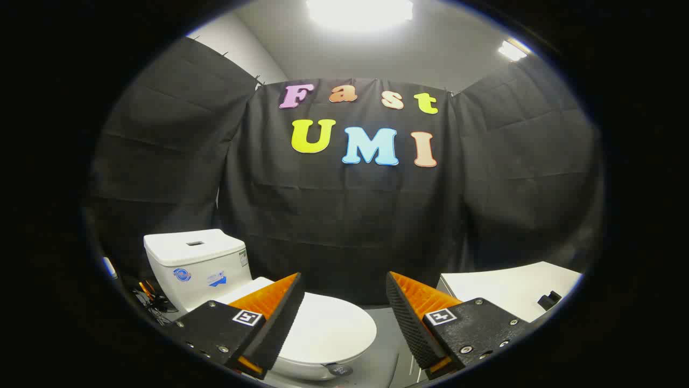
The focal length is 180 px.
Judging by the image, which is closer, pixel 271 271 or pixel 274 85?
pixel 271 271

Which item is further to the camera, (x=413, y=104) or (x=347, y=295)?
(x=413, y=104)

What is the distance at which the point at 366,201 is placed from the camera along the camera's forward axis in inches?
41.46

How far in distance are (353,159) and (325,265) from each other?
77.9 centimetres

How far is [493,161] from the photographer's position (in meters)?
0.772

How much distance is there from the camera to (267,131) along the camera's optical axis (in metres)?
1.075

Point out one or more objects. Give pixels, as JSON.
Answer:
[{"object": "small dark round fitting", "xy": [339, 369]}, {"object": "white ceramic toilet", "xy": [301, 366]}, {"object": "grey floor", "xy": [385, 358]}, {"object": "boxy white cistern", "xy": [199, 267]}]

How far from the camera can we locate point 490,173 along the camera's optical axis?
785 millimetres

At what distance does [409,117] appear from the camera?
1129 millimetres

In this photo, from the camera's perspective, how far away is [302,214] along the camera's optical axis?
3.419ft

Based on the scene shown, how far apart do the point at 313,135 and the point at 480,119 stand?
49.15 inches

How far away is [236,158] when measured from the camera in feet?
3.443

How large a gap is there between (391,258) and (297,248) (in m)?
0.587

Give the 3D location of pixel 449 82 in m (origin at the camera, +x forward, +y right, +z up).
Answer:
(1.457, 1.256, 1.716)

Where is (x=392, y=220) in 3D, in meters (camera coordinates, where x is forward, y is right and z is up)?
(1.042, 0.256, -0.132)

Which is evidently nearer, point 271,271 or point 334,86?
point 271,271

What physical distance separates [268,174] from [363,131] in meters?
0.714

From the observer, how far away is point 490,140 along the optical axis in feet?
2.658
